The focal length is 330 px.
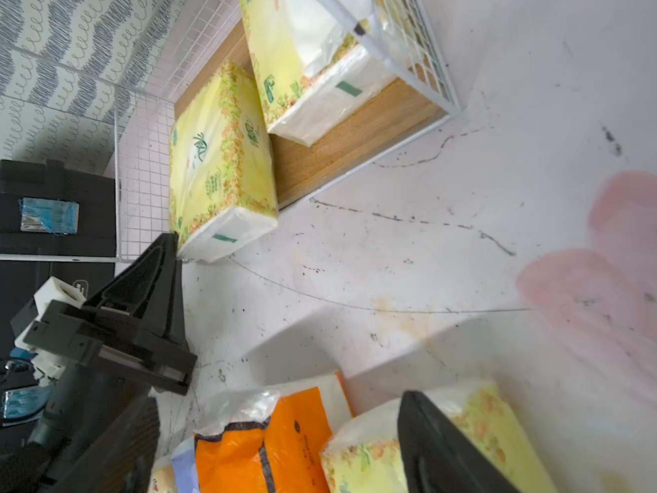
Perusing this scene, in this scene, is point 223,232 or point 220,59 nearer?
point 223,232

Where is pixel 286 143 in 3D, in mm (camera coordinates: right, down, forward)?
(-35, -77, 261)

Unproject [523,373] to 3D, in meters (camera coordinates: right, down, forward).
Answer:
(0.089, 0.055, 0.179)

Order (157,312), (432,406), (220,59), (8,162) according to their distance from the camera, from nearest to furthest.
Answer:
1. (432,406)
2. (157,312)
3. (220,59)
4. (8,162)

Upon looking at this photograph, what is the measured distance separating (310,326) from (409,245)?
97mm

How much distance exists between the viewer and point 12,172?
0.407 metres

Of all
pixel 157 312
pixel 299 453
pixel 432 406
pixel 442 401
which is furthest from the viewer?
pixel 157 312

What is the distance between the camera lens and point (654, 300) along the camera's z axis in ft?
0.503

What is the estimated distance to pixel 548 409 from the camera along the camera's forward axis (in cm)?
17.3

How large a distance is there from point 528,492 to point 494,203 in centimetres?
11.4

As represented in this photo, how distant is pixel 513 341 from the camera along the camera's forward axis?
181 mm

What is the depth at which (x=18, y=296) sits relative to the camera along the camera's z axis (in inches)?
16.60

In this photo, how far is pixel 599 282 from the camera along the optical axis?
0.534 feet

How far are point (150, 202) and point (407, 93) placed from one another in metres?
0.399

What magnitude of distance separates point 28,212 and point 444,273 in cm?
54.5

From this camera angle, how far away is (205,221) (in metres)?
0.226

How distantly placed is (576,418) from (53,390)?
27.6cm

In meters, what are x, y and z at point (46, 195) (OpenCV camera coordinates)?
(-0.421, -0.070, 0.434)

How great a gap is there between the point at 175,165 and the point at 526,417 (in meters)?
0.280

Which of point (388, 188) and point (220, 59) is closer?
point (388, 188)

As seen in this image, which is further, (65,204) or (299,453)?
(65,204)

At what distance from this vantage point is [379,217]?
226 mm

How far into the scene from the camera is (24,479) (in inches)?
6.40
